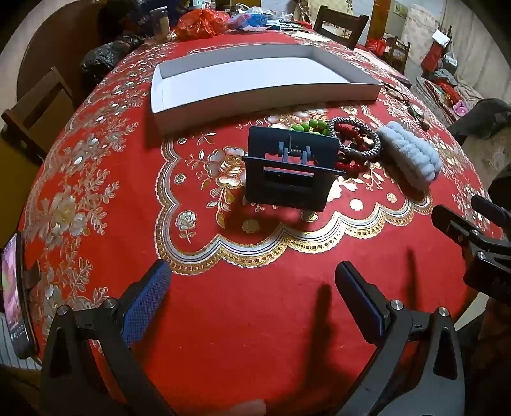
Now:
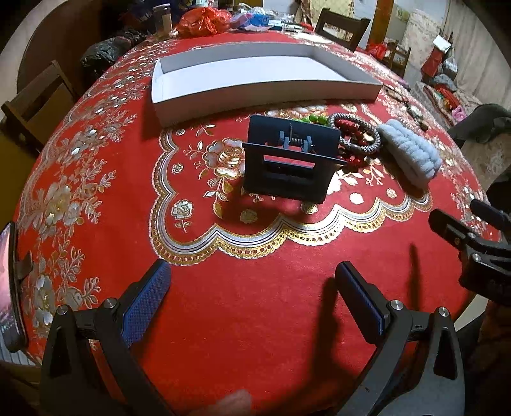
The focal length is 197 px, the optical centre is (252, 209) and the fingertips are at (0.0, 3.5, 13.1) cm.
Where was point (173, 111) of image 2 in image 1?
[173, 120]
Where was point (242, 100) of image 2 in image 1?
[242, 106]
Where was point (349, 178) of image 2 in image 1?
[350, 184]
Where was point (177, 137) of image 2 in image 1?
[179, 146]
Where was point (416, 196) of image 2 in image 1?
[417, 200]
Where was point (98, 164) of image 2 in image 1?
[101, 174]
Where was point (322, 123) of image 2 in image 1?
[321, 128]
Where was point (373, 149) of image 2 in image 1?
[373, 154]
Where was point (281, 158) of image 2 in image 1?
[281, 169]
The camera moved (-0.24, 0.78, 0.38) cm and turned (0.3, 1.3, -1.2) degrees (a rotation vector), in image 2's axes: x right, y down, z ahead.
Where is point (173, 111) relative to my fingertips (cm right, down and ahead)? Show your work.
Match in image 1: (173, 120)
Lens distortion: too large to triangulate
Depth ≈ 17.4 cm
Right of the camera ≈ -8.2 cm
Down from the camera ≈ -10.1 cm
Offset = (right, down, depth) − fingertips = (-8.2, -10.1, 17.4) − (0.0, 3.5, 13.1) = (-8.2, -13.6, 4.3) cm
Is that point where the fingertips would close? no
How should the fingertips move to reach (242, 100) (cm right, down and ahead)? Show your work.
Match in image 1: (242, 106)
Lens distortion: too large to triangulate
Depth ≈ 19.3 cm
Right of the camera ≈ -1.1 cm
Down from the camera ≈ -12.0 cm
Offset = (right, down, depth) − fingertips = (-1.1, -12.0, 19.3) − (0.0, 3.5, 13.1) = (-1.1, -15.5, 6.2) cm
Is that point where the fingertips would close? no
